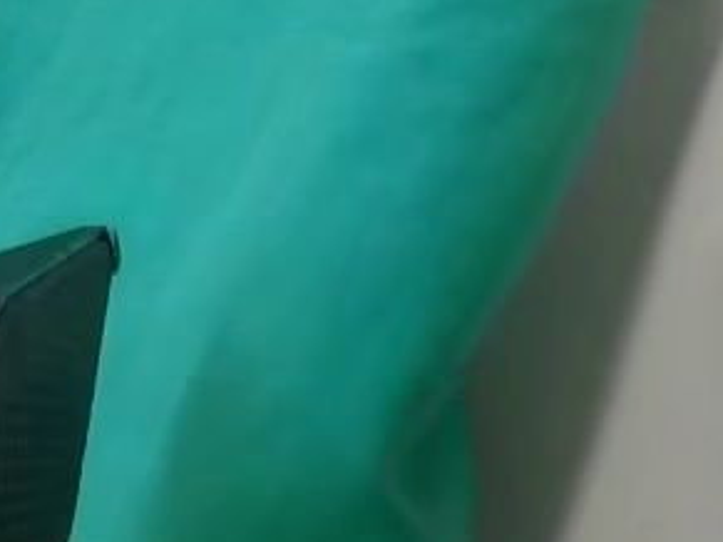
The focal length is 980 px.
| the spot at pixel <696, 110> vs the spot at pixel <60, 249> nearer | spot at pixel <60, 249> |
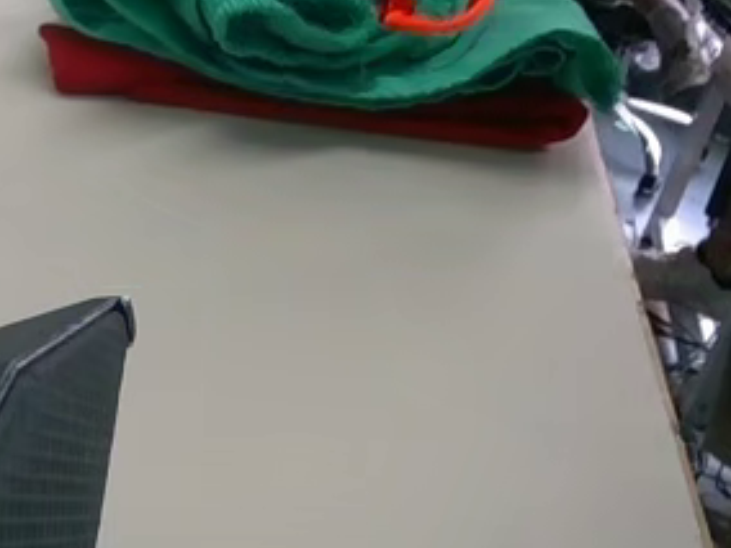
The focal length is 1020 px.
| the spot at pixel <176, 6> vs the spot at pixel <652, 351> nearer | spot at pixel <652, 351> |
